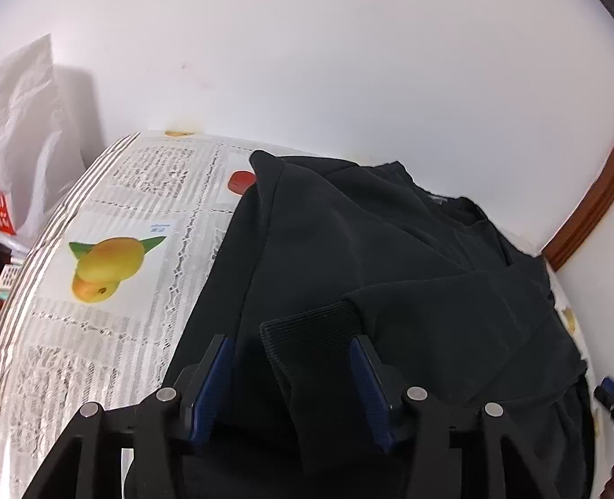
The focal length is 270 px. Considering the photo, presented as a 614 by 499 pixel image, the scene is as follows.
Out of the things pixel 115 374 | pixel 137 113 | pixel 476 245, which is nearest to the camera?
pixel 115 374

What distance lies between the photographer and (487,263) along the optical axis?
31.6 cm

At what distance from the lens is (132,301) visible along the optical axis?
154 mm

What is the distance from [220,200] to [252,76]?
16.8 centimetres

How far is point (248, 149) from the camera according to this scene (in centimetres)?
32.4

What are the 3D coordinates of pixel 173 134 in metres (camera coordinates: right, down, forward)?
(-0.170, -0.154, 0.307)

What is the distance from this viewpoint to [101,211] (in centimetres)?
19.2

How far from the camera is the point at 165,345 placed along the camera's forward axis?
14.4 centimetres

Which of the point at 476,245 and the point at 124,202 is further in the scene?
the point at 476,245

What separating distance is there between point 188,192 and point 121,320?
0.455 ft

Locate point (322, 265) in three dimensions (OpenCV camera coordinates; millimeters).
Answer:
(11, 11, 193)

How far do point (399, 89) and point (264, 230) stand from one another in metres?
0.270

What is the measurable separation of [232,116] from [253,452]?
0.349 meters

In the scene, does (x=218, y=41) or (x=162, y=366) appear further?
(x=218, y=41)

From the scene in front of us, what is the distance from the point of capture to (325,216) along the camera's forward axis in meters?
0.224

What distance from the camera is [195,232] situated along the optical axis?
8.33 inches

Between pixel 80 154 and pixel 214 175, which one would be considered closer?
pixel 214 175

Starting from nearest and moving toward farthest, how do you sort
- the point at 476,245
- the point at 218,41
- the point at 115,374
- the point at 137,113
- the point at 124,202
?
the point at 115,374
the point at 124,202
the point at 218,41
the point at 137,113
the point at 476,245

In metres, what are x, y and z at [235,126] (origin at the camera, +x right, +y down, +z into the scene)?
(-0.091, -0.162, 0.326)

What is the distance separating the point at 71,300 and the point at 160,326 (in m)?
0.071

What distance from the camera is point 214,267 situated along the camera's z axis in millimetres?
175

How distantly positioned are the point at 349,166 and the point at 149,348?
0.260m

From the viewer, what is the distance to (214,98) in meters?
0.294
